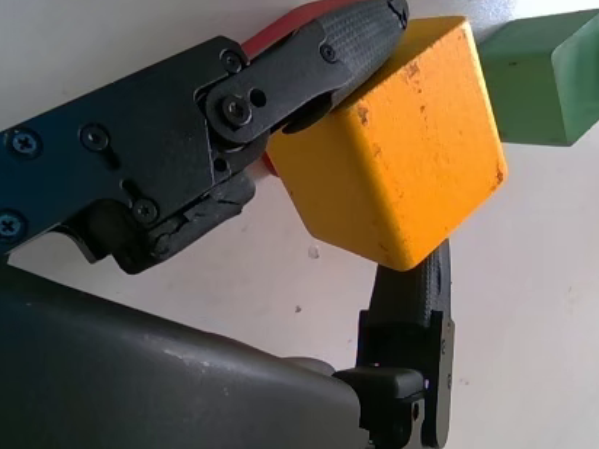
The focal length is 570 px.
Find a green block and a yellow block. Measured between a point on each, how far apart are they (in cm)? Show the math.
Green block: at (550, 67), depth ≈ 23.6 cm
Yellow block: at (394, 169), depth ≈ 12.7 cm
Offset in the image plane ≈ 9.9 cm
Depth offset = 23.6 - 12.7 = 10.9 cm
Straight-line distance = √(offset in the image plane² + depth offset²) = √(9.9² + 10.9²) = 14.7 cm
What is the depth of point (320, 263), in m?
0.255
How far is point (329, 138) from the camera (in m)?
0.127
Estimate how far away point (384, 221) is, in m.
0.130
